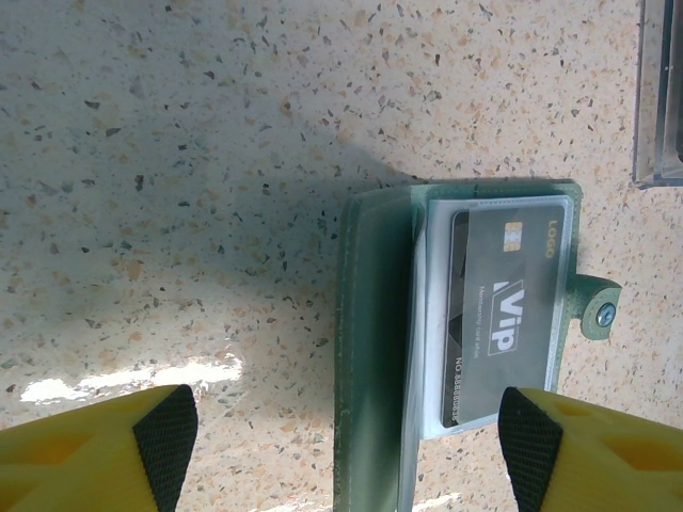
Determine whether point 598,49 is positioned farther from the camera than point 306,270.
Yes
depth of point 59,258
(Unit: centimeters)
Approx. 10.9 centimetres
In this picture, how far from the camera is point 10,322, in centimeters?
Approx. 10.8 centimetres
